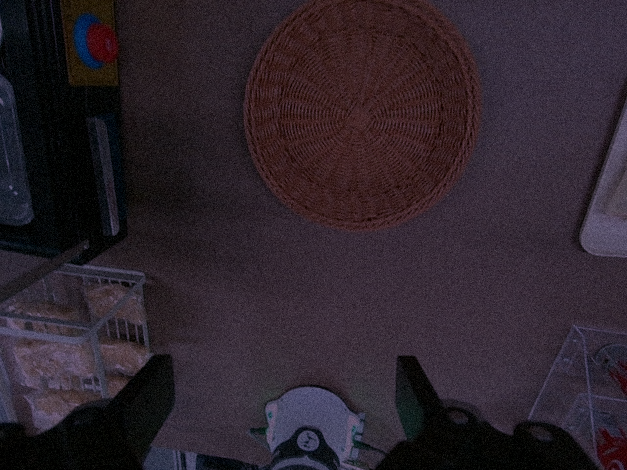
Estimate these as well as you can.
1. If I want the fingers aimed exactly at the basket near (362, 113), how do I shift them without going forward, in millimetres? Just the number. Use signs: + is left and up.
[-77, 162]
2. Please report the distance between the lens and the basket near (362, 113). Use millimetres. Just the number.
506
